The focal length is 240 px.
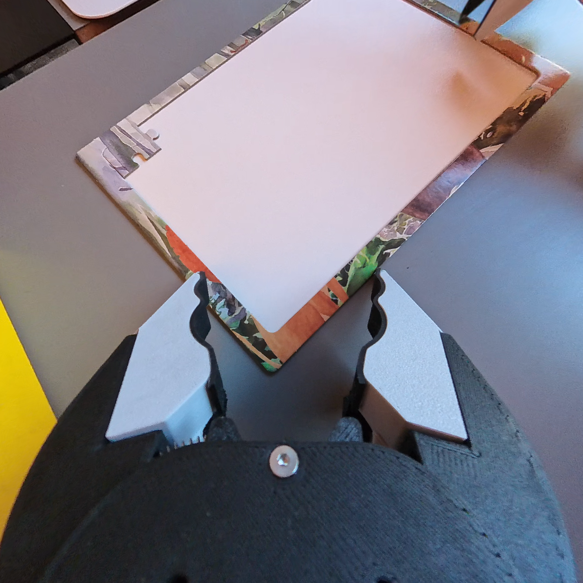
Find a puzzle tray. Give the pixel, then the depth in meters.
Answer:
(448, 189), 0.162 meters

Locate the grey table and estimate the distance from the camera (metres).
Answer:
(489, 284), 0.145 metres

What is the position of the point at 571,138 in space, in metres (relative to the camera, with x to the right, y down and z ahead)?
(0.191, -0.105, 0.167)

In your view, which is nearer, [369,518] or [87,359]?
[369,518]

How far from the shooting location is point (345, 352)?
140mm

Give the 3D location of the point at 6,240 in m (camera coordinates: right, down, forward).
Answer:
(-0.195, -0.035, 0.167)

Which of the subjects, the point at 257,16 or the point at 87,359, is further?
the point at 257,16

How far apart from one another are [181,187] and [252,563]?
191mm

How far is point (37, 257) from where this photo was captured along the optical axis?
0.16m

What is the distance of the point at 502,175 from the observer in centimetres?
16.3

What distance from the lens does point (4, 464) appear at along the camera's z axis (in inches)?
3.93

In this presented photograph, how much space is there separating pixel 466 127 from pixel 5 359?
319 mm

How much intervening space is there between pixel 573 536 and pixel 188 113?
13.22 inches

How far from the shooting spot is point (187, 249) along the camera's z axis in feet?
0.53

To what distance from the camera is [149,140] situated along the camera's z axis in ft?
0.60

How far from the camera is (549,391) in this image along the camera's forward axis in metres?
0.13

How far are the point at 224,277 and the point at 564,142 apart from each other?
247 millimetres

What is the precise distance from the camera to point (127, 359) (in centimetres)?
7.8

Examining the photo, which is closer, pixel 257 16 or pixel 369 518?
pixel 369 518
